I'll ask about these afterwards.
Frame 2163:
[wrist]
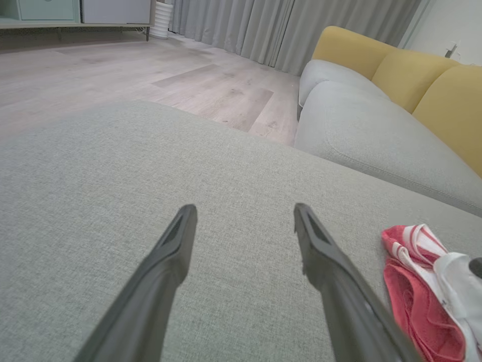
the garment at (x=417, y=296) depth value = 7.3 in.
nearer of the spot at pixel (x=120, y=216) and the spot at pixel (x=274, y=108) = The spot at pixel (x=120, y=216).
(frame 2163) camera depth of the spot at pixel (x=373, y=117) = 34.6 in.
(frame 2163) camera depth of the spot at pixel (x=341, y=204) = 12.3 in.
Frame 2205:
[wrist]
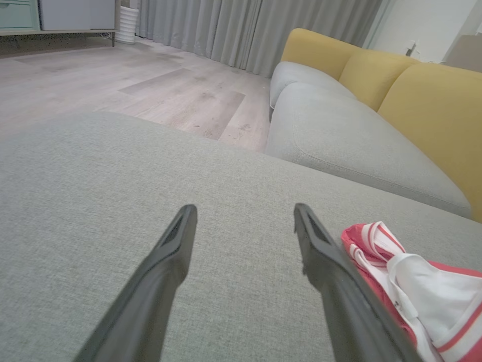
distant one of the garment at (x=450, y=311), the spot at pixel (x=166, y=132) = The spot at pixel (x=166, y=132).
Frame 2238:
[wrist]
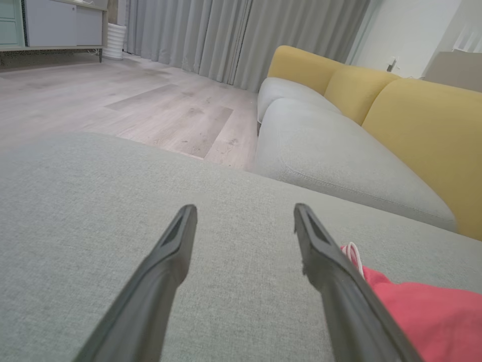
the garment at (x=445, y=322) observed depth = 7.7 in.
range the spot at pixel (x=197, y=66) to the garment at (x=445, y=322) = 150.5 in.
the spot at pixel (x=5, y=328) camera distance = 6.1 in.
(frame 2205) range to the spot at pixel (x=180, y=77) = 87.8 in.
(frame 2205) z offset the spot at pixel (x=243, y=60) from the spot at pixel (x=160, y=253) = 133.2 in.
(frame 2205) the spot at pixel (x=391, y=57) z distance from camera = 64.0 in.
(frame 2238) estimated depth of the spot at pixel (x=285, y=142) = 30.5 in.
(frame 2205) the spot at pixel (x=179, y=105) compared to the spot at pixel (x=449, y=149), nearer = The spot at pixel (x=449, y=149).
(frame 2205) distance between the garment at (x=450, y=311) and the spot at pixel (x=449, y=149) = 37.1 in.
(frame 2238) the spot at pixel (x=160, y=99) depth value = 79.0 in.
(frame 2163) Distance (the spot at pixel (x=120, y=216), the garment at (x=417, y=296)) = 10.2 in.
